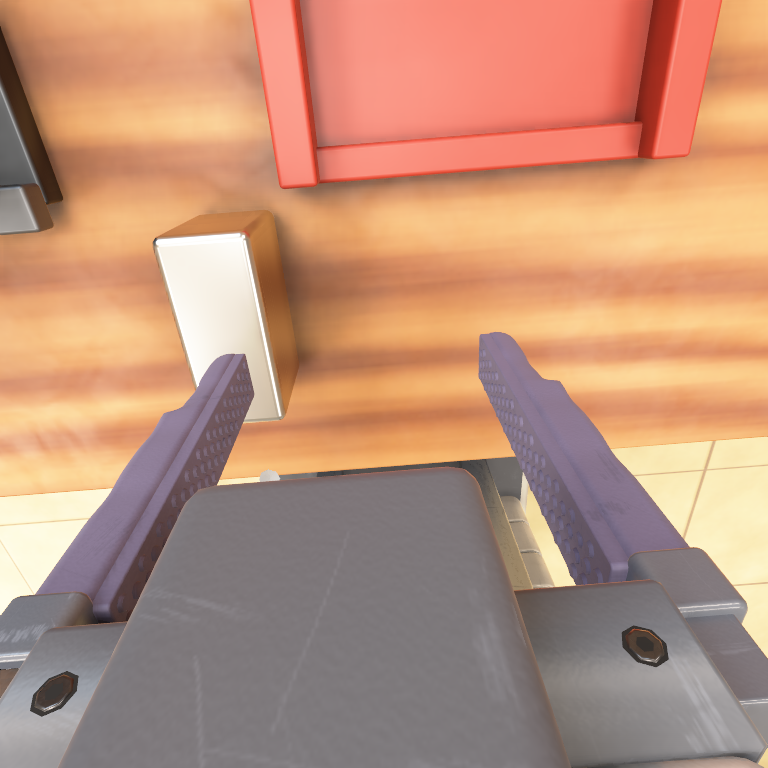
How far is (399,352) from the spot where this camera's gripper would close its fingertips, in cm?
11.2

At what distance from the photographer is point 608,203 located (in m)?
0.243

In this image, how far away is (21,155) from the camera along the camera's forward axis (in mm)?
210

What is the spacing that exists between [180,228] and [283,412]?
0.092 m

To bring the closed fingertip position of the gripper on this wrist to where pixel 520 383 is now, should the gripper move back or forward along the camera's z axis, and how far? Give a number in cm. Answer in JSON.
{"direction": "back", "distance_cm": 3.7}

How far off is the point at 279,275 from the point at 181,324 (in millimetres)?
58

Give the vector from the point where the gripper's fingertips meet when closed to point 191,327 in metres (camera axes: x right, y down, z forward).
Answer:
(-0.076, -0.017, 0.035)

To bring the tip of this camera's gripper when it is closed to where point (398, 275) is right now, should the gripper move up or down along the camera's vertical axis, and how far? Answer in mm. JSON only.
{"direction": "up", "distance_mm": 52}

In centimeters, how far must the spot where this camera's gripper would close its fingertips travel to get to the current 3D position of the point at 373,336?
10.7

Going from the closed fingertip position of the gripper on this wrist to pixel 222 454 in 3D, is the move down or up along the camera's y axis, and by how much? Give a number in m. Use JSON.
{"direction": "down", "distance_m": 0.027}

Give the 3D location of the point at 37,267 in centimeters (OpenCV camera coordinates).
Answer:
(-18.1, -6.1, 24.8)

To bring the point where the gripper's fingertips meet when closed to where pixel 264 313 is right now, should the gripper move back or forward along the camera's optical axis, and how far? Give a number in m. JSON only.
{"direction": "forward", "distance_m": 0.036}

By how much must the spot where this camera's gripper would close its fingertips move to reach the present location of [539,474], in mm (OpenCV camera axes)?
(42, 27, -61)

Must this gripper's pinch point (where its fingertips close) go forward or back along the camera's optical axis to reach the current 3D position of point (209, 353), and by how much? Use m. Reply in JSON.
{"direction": "forward", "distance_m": 0.041}

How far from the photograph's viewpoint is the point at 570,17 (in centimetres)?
19.9

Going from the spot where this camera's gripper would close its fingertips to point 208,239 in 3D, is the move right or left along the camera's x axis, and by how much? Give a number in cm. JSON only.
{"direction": "left", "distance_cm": 6.2}

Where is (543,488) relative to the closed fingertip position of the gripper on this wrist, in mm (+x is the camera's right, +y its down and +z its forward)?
(43, 31, -61)

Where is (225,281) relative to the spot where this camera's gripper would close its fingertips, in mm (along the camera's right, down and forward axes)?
(-58, -35, 27)

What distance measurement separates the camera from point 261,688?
31 millimetres

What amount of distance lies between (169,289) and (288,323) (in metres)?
0.069
